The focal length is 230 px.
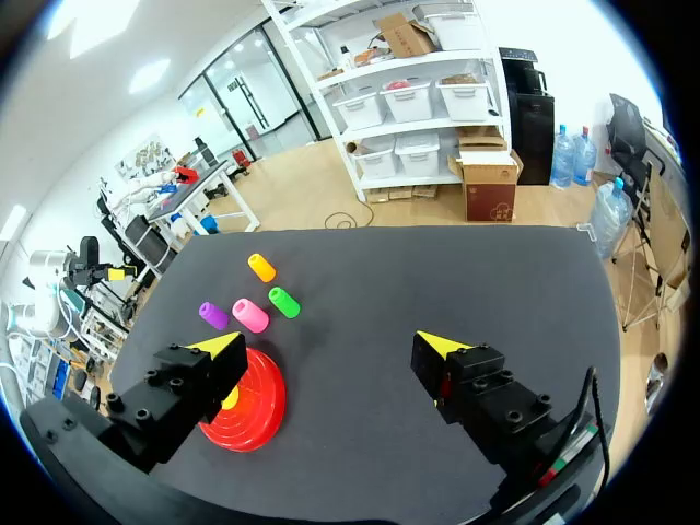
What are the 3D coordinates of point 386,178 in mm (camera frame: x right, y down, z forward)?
(381, -595, 1696)

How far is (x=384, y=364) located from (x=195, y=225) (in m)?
1.736

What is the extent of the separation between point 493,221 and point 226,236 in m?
1.478

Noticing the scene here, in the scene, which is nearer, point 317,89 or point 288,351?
point 288,351

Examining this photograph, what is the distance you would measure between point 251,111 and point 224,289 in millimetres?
4635

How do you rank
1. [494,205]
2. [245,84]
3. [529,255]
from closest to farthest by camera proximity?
[529,255] → [494,205] → [245,84]

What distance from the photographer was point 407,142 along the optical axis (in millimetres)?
1489

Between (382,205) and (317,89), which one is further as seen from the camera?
(382,205)

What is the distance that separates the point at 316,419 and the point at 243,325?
0.731 ft

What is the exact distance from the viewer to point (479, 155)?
3.500 feet

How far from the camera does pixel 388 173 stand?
1658 millimetres

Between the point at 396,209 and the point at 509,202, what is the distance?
837 mm

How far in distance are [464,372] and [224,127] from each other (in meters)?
5.358

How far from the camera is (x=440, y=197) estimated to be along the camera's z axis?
1591 mm

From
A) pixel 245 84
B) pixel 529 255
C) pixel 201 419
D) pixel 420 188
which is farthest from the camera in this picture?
pixel 245 84

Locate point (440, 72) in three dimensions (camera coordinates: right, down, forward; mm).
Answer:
(756, -1345, 1172)

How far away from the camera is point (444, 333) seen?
250 millimetres

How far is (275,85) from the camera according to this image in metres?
3.473

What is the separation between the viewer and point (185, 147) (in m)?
3.639

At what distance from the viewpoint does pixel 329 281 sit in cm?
38.0

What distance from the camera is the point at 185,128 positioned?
11.772 ft

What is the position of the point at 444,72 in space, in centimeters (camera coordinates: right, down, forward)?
(78.5, -134.1, 115.6)

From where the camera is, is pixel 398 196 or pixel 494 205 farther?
pixel 398 196
